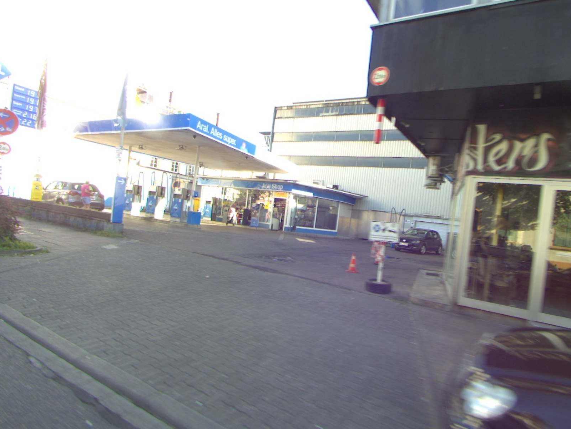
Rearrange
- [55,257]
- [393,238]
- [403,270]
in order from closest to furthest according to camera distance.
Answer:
[393,238], [55,257], [403,270]

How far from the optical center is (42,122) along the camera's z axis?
15.2 metres

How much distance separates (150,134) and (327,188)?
1555 centimetres

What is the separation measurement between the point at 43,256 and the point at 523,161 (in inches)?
374

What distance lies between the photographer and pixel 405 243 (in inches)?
756

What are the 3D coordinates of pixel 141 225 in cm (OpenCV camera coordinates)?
(-660, 50, 1669)

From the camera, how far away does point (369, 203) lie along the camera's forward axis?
27.9 metres

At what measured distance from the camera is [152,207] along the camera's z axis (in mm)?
19694

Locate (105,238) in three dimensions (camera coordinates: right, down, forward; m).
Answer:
(-5.64, 0.75, 11.46)

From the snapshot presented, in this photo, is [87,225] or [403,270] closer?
[403,270]

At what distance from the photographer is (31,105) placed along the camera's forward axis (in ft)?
60.7

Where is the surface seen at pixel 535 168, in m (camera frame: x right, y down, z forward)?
(4.03, -0.71, 5.48)

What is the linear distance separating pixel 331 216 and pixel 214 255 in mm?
22741

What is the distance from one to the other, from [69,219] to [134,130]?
5.04m

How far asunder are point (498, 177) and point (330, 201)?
20246 millimetres

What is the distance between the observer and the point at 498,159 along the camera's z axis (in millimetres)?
5809

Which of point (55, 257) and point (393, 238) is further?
point (55, 257)

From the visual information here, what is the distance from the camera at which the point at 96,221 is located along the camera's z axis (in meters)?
12.4

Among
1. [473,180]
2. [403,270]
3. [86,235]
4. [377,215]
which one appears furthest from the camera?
[377,215]

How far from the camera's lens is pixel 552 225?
206 inches

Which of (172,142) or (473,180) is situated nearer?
(473,180)

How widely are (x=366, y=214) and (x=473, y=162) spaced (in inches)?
878

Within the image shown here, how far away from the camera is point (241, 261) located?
9.46 meters
